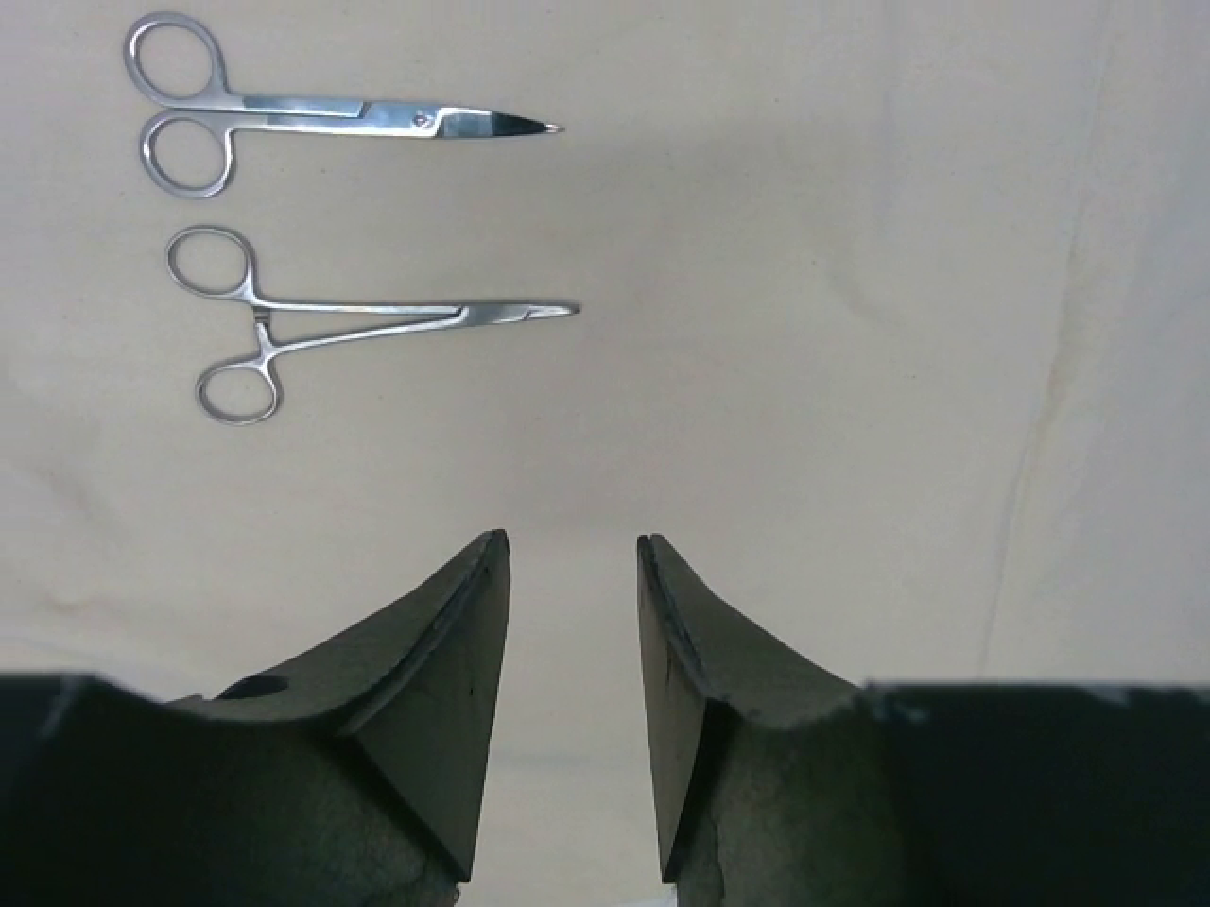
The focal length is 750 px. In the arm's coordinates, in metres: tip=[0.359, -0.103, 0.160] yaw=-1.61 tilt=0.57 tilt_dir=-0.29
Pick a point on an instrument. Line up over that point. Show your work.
Instrument: pixel (220, 112)
Where the gripper would land: (535, 385)
Offset right in the image: about -0.099 m
Offset up in the image: about 0.093 m
Image right, in the arm's axes = (cos(yaw), sin(yaw)) = (cos(-1.61), sin(-1.61)) = (-0.039, -0.999)
Image up, in the arm's axes = (-sin(yaw), cos(yaw)) = (0.999, -0.039)
Move = offset right * image right + offset up * image up = -0.099 * (-0.039, -0.999) + 0.093 * (0.999, -0.039) = (0.097, 0.095) m
Goal = tip + move = (0.359, -0.103) + (0.097, 0.095) = (0.456, -0.008) m
Distance to move = sqrt(0.097^2 + 0.095^2) = 0.136 m
Lined up before the move (within 0.02 m)? 0.136 >= 0.02, so no
